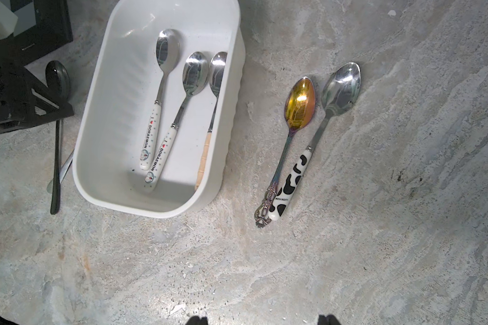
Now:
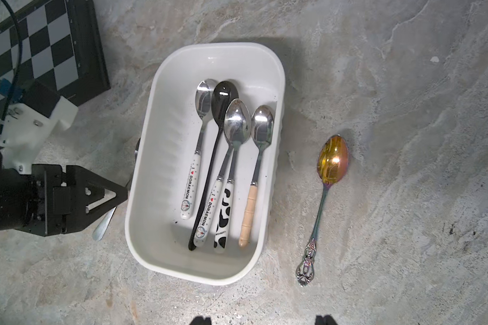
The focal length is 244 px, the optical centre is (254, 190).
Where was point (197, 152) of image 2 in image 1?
[157, 102]
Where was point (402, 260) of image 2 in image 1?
[351, 207]
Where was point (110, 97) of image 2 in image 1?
[72, 49]
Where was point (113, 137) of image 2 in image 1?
[72, 88]
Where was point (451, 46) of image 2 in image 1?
[408, 0]
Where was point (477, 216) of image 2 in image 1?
[424, 163]
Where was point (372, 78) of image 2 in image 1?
[332, 30]
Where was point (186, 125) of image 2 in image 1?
[148, 74]
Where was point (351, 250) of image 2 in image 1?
[303, 197]
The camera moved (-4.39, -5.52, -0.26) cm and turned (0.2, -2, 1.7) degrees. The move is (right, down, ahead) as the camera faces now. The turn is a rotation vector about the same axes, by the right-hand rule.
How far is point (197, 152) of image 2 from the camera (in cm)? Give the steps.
In image 1: (157, 102)
Lens distortion: small, but non-square pixels can throw off triangulation
Depth ~ 32.7 cm
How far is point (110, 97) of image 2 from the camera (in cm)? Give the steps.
In image 1: (72, 49)
Lens distortion: small, but non-square pixels can throw off triangulation
Depth ~ 38.1 cm
